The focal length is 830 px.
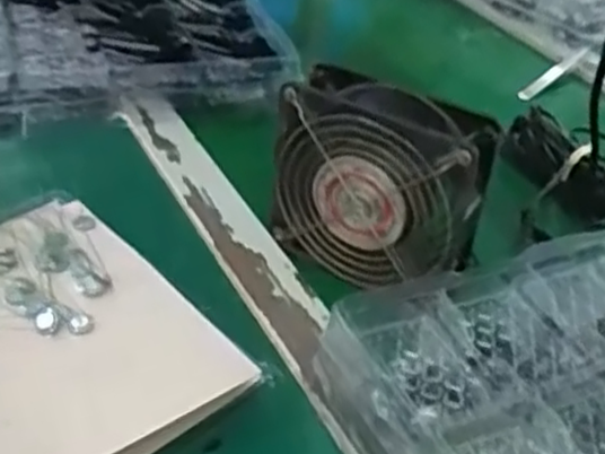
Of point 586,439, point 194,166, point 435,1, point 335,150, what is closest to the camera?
point 586,439

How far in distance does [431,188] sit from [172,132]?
0.811 ft

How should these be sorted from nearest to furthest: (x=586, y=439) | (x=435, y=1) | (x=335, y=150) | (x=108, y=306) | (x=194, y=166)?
(x=586, y=439) → (x=108, y=306) → (x=335, y=150) → (x=194, y=166) → (x=435, y=1)

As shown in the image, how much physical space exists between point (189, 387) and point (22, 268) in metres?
0.132

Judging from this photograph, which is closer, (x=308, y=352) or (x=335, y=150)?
(x=308, y=352)

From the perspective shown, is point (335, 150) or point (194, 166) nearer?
point (335, 150)

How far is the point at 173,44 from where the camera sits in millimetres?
653

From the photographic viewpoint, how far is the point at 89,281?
0.439 m

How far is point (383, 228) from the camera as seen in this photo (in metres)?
0.487

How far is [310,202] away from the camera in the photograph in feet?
1.658

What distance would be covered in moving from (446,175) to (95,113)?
0.296 m

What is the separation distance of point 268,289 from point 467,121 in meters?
0.150

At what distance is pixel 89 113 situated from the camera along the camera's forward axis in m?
0.620

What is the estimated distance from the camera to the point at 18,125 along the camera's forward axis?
1.975 feet

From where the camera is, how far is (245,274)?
1.643 feet

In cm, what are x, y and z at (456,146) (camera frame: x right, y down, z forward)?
(8.1, -4.2, 43.9)

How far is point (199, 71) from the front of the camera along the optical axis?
646 mm

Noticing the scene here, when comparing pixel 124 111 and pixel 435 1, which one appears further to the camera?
pixel 435 1

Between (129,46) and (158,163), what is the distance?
0.109 meters

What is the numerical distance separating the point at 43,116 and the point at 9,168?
0.046 m

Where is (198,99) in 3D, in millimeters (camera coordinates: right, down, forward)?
(-83, -101, 660)

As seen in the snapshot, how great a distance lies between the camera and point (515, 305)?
1.442 feet

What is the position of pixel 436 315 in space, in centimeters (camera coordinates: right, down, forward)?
(6.6, 4.4, 41.4)
